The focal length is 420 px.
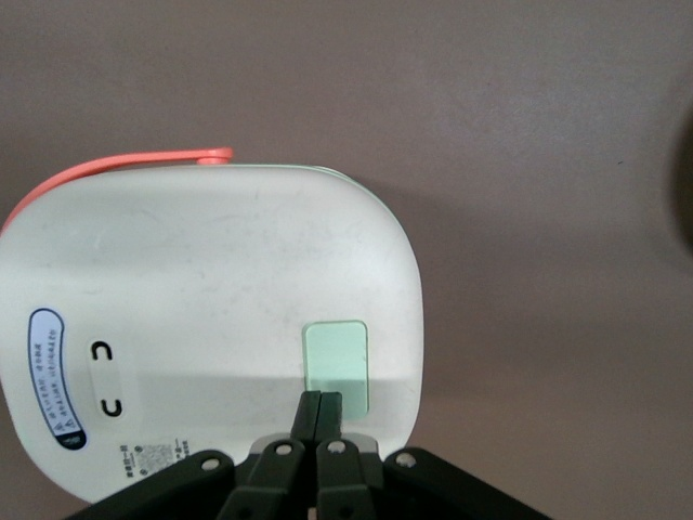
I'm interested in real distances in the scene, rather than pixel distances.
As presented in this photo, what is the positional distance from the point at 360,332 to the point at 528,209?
9.14 inches

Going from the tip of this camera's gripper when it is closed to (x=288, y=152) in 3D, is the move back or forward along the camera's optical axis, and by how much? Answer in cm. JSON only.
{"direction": "forward", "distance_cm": 16.7}

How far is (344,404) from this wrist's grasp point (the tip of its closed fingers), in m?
0.02

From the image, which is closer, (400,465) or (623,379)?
(400,465)

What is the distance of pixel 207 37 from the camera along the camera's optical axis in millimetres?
302

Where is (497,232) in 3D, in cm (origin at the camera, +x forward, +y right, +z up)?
(34.0, 11.9, 2.3)

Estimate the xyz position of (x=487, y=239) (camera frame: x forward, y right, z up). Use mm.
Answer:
(341, 112, 17)

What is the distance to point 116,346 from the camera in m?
0.16

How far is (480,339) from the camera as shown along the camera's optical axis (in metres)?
0.36

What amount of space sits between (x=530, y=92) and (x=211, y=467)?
0.33m

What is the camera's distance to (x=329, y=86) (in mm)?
311

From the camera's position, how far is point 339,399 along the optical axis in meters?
0.14

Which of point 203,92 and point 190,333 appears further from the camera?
point 203,92

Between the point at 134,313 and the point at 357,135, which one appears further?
the point at 357,135

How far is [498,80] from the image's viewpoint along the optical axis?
31.3 cm

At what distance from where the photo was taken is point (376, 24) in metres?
0.30

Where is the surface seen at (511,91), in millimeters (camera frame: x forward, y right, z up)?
(315, 122, 129)

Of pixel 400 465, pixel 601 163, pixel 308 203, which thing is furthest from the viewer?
pixel 601 163

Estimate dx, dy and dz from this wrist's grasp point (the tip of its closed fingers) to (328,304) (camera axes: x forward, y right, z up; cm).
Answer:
(0.6, 0.1, 3.6)

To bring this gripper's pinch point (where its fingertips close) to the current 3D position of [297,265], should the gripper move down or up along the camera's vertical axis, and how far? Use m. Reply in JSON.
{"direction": "up", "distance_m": 0.051}

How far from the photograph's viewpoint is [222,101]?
1.024 ft

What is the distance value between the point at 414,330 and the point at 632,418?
13.30 inches

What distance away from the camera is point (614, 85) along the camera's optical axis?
315mm

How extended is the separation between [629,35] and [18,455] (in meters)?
0.62

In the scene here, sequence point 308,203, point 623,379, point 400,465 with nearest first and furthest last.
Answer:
1. point 400,465
2. point 308,203
3. point 623,379

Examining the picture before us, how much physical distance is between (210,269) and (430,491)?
10.7 centimetres

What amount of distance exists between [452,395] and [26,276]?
325 millimetres
